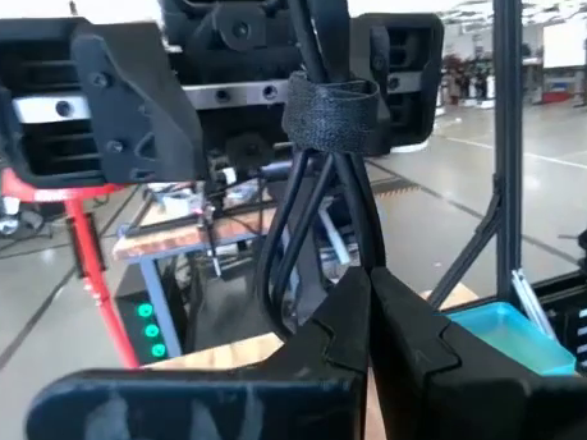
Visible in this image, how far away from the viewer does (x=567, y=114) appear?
5132 millimetres

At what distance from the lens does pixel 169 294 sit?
201.2 centimetres

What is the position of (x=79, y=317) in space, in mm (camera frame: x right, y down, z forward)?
(-1582, 731, 3224)

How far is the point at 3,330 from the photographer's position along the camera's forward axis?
3244 millimetres

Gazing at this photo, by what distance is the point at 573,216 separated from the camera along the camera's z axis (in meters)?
3.166

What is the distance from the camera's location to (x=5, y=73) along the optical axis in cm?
16.4

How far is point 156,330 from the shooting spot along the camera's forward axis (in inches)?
82.95

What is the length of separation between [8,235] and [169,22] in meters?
6.310

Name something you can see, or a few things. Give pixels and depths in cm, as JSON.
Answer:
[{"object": "dark strap", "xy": [329, 110], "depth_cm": 10.5}]

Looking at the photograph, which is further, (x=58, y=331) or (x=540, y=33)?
(x=540, y=33)

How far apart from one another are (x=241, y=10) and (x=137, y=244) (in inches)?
66.58

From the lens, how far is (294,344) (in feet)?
0.216

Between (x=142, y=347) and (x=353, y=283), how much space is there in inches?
90.90

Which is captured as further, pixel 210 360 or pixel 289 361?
pixel 210 360

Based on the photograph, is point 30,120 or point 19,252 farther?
point 19,252

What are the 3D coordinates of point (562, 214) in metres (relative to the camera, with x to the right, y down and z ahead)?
(2.243, -0.048, 3.250)

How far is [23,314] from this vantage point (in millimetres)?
3448
